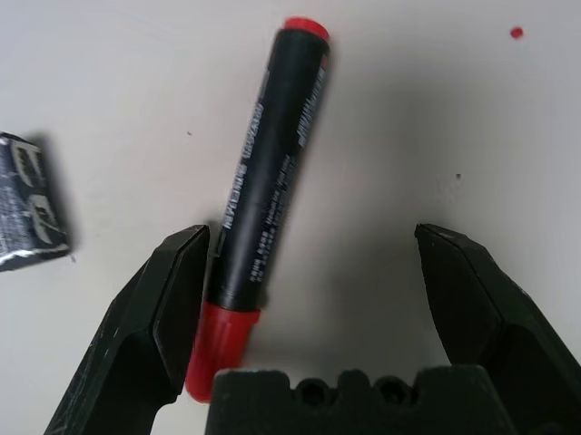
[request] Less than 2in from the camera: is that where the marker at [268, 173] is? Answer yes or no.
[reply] no
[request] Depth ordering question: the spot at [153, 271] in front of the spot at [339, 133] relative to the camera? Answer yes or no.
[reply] yes
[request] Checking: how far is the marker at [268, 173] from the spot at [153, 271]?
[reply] roughly 1.8in
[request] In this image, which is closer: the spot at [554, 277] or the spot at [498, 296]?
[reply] the spot at [498, 296]
